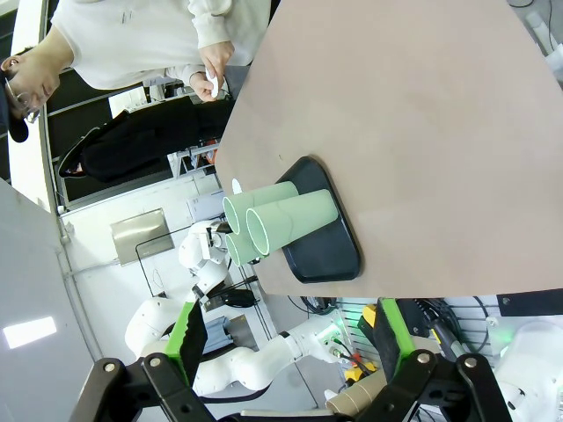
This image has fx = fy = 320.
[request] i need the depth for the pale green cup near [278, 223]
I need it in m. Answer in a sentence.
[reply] The pale green cup near [278, 223] appears at a camera distance of 0.534 m.
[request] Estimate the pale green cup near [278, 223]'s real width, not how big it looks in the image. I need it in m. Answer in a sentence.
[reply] In reality, the pale green cup near [278, 223] is 0.074 m wide.
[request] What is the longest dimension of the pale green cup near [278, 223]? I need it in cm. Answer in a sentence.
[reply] A ruler laid along the pale green cup near [278, 223] would read about 16.9 cm.
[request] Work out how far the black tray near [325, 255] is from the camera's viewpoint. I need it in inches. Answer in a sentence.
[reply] The distance between the lens and the black tray near [325, 255] is 27.5 in.
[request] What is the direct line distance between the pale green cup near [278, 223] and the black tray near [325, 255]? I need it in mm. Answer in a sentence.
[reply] The distance separating the pale green cup near [278, 223] and the black tray near [325, 255] is roughly 206 mm.
